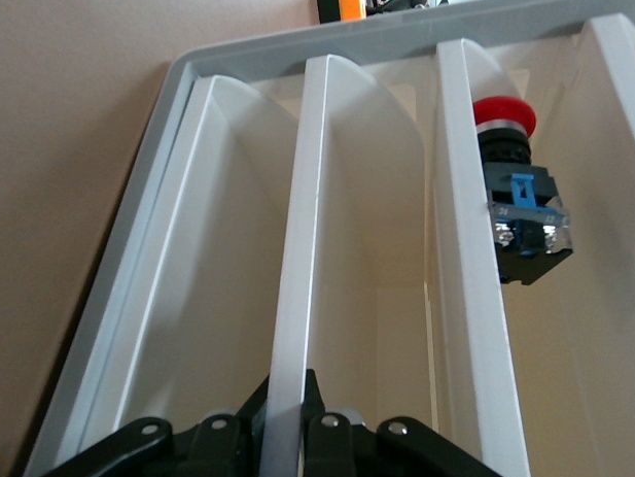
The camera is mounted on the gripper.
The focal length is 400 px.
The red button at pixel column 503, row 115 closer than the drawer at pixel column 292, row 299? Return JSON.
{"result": false}
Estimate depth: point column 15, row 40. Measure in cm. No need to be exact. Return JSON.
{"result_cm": 14}
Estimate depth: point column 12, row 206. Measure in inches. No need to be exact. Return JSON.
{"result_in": 5}
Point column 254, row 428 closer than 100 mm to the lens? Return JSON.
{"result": false}
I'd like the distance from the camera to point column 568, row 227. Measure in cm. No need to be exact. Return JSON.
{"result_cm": 14}
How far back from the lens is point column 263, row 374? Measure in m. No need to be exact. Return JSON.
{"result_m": 0.28}
